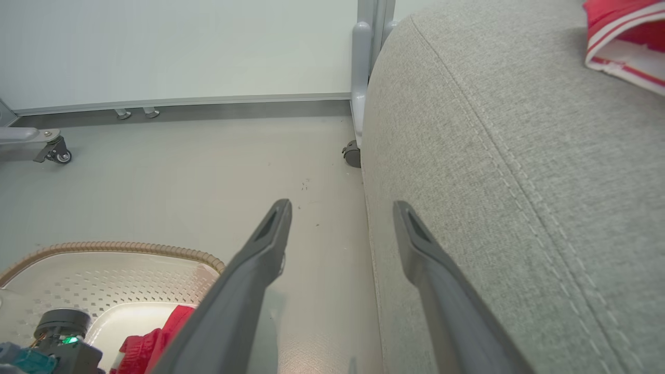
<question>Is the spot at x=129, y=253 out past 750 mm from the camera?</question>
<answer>no</answer>
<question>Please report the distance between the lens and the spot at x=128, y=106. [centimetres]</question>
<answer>66.4 cm</answer>
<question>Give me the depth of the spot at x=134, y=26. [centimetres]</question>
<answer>52.3 cm</answer>
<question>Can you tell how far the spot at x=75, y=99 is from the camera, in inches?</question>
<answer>25.2 in</answer>
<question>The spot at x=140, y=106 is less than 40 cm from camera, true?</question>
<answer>no</answer>
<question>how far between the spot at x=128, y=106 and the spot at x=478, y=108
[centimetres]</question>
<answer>82.7 cm</answer>
